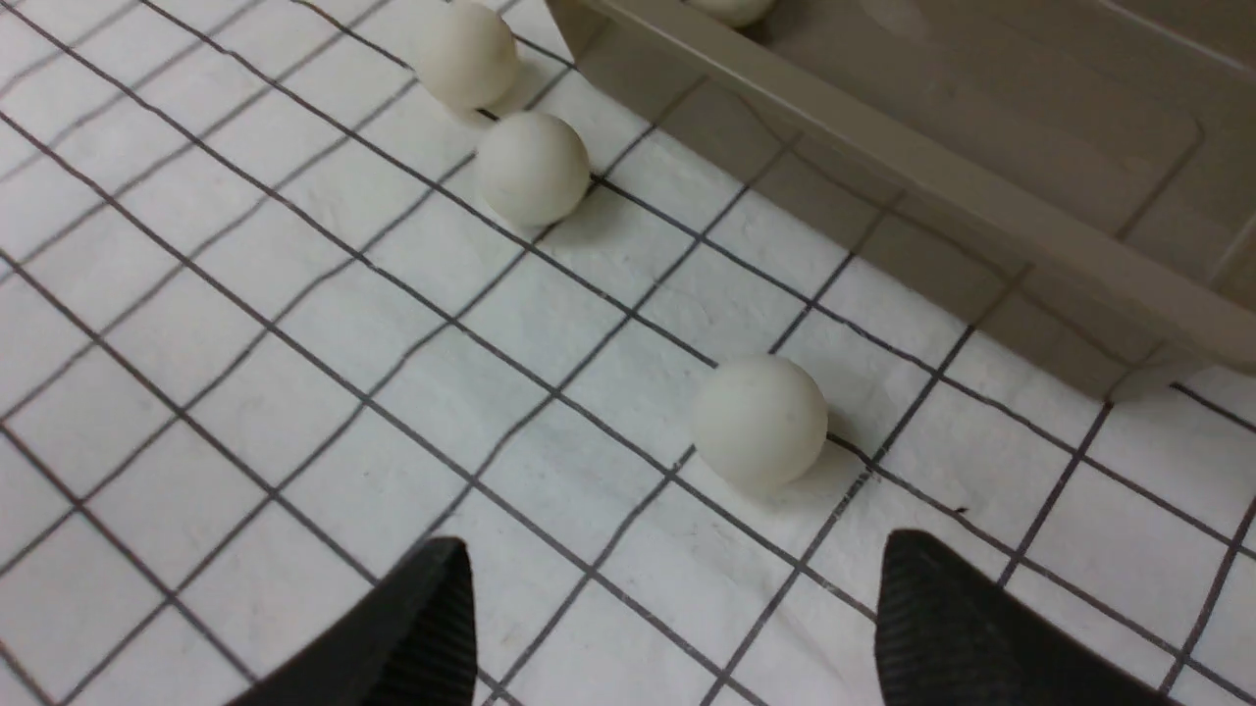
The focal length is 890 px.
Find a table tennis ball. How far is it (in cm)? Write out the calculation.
Location: (760, 410)
Endpoints: (711, 374), (806, 469)
Size in pixels = √((806 - 711)² + (469 - 374)²) = 134 px
True size ≈ 3.9 cm
Depth = focal length · true size / size in pixels = 890 · 3.9 / 134 = 25.9 cm
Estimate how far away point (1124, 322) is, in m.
0.227
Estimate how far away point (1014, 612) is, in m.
0.092
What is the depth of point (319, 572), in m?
0.269
